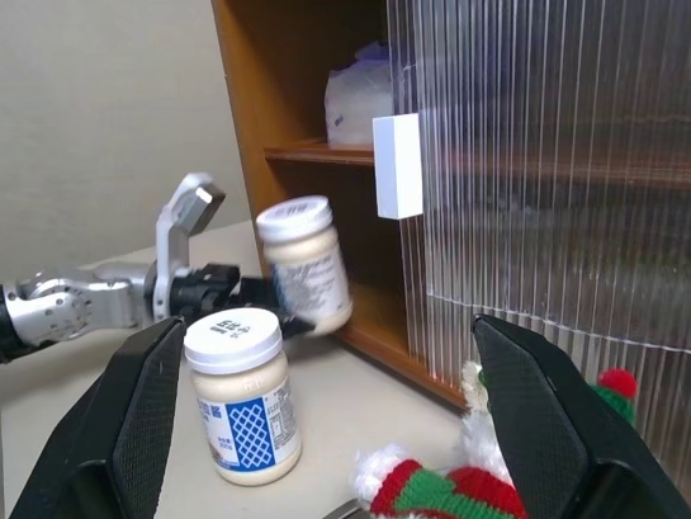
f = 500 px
Prompt: The white bottle at (237, 361): how long? Tell me briefly.
Response: About 10.5 cm, I think.

Prompt: Which is nearer to the camera, would you say: the toy at (465, 508) or the white bottle at (237, 361)? Tell me briefly.
Response: The toy sits closer.

Prompt: How wide is the white bottle at (237, 361), for grasping purposes? Tell me briefly.
Response: I'd estimate 5.3 cm.

